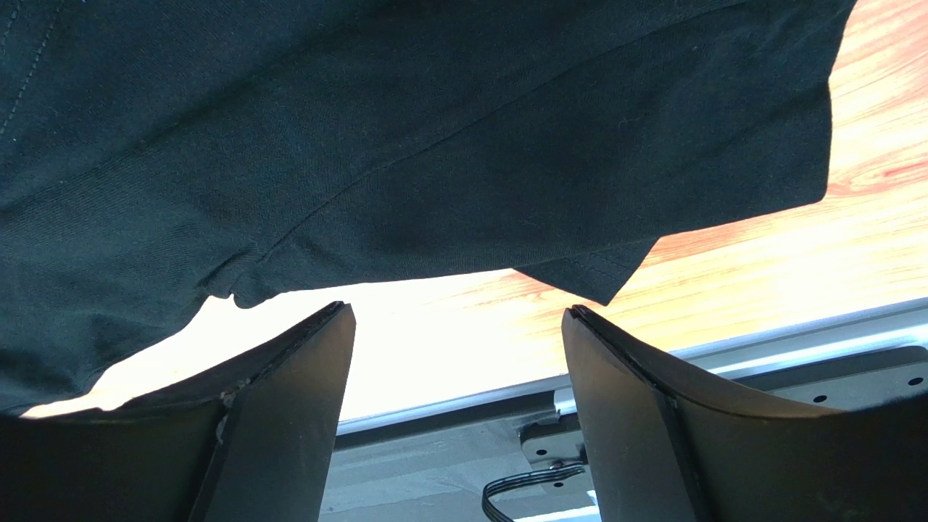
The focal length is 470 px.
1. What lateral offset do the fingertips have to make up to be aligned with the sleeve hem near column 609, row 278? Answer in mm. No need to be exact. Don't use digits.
Right: sixty-two millimetres
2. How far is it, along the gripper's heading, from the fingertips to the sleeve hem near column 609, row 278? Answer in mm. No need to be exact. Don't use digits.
Thirty-three millimetres
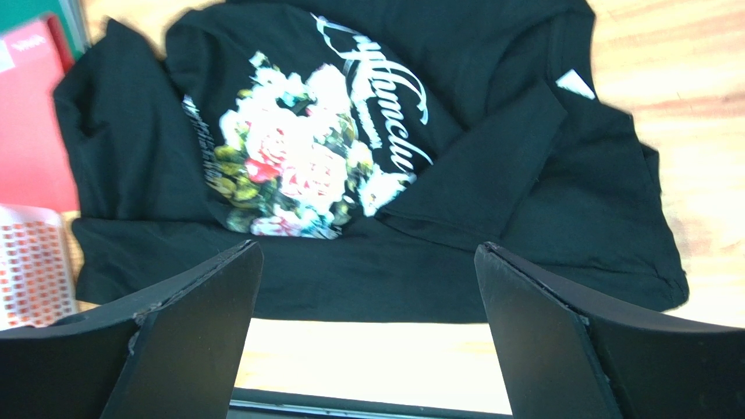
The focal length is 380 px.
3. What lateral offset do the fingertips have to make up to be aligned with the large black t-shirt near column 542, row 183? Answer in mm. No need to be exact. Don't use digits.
Right: one hundred thirty-seven millimetres
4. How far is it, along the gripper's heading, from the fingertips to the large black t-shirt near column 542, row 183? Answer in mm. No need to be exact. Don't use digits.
One hundred twenty millimetres
